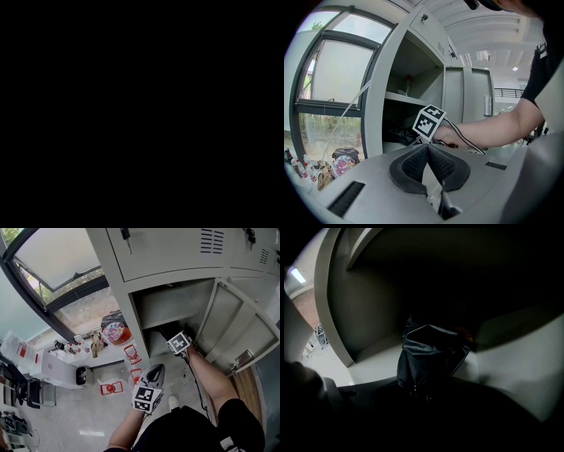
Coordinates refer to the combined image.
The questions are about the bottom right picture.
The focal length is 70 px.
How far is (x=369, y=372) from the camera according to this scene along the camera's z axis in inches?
3.97

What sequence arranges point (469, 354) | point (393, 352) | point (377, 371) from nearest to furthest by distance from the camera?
point (377, 371), point (393, 352), point (469, 354)

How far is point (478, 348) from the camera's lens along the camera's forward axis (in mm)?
182

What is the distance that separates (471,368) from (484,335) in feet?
0.39

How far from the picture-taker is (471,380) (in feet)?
0.39

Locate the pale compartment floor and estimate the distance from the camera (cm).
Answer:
[470,369], 13.8 cm

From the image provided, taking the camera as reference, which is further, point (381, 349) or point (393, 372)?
point (381, 349)

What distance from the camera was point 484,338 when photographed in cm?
16.1

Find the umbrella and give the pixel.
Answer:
(425, 354)

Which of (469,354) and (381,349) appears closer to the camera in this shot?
(381,349)

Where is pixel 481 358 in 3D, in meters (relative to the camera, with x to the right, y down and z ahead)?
(0.158, 0.050, 0.146)

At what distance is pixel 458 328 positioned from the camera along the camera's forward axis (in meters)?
0.30

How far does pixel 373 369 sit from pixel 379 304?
0.488ft

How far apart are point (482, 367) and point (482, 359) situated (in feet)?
0.09

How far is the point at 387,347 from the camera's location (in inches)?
6.30

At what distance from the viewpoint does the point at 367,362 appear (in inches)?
4.61

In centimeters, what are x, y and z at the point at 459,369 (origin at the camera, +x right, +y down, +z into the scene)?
(8.2, 6.8, 13.7)

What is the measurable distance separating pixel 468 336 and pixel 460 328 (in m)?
0.06

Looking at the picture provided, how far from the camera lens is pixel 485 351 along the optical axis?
5.46 inches
